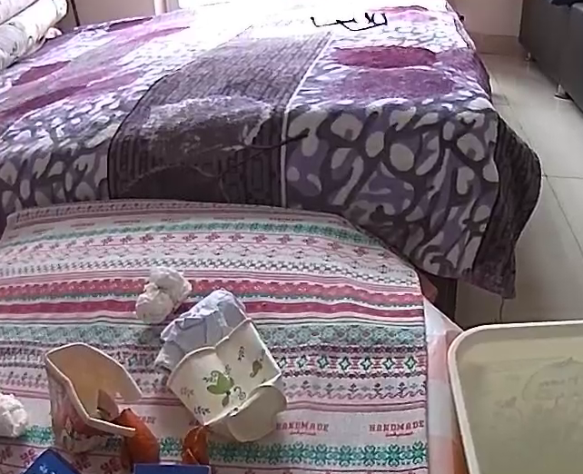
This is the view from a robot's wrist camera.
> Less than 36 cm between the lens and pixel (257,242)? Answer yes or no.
No
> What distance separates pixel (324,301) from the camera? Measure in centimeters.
51.3 cm
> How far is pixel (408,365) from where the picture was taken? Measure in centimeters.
42.9 cm
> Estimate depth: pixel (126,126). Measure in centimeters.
79.4 cm
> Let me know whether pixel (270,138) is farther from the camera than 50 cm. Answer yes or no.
Yes
